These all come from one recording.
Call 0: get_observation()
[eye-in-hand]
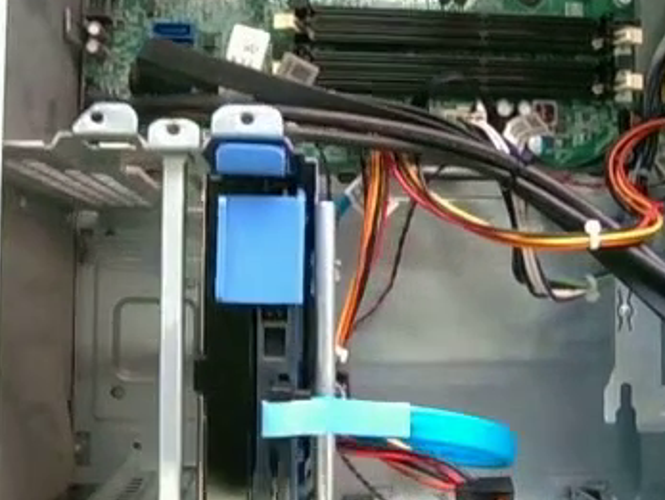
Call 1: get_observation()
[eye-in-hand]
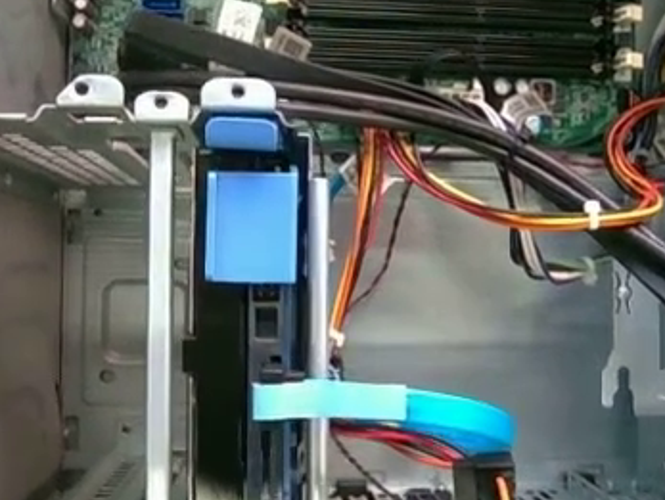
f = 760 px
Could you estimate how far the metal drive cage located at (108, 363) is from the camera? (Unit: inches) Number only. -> 12.8
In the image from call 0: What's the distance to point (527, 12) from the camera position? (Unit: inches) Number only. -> 13.3
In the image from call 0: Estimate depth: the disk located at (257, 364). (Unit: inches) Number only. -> 7.4
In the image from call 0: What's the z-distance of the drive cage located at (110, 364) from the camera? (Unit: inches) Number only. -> 13.0
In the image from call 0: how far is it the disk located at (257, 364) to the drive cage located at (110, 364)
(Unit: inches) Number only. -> 6.5
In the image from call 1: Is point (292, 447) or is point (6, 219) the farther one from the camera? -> point (6, 219)
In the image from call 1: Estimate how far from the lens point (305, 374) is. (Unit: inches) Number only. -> 7.3
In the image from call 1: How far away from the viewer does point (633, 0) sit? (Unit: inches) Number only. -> 12.6
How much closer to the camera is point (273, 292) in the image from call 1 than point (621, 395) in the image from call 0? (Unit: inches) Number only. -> 4.4
